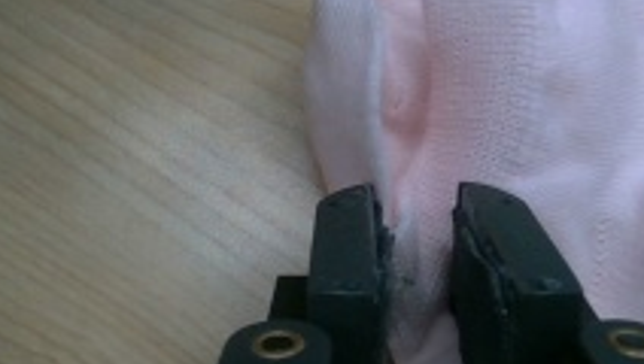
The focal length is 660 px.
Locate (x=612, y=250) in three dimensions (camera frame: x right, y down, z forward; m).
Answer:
(0.042, 0.010, 0.093)

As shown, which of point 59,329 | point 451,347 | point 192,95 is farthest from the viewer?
point 192,95

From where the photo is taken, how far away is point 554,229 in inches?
3.69

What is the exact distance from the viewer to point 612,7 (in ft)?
0.354

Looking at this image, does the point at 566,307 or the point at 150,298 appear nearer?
the point at 566,307

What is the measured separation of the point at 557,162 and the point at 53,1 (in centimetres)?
11.0

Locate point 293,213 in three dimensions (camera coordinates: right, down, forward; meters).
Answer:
(-0.005, 0.006, 0.119)

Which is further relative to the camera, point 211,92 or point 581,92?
point 211,92

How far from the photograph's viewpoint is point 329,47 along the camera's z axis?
100mm

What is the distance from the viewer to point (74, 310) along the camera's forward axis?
111mm

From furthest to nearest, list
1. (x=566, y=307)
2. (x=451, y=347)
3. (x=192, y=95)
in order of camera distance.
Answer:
(x=192, y=95)
(x=451, y=347)
(x=566, y=307)

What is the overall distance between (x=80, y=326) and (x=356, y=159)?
5.4cm

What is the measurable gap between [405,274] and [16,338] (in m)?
0.065

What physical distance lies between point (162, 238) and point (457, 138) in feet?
0.179

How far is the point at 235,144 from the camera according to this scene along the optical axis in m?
0.127

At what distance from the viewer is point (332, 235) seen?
82mm

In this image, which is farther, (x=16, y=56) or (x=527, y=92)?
(x=16, y=56)

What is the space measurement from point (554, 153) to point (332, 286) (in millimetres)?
46

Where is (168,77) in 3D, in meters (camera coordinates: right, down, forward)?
(-0.030, -0.021, 0.135)

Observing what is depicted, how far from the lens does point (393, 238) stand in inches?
3.56

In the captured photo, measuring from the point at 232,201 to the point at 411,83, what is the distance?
4.0 centimetres

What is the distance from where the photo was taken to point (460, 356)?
0.087m

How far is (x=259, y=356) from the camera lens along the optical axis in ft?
0.211
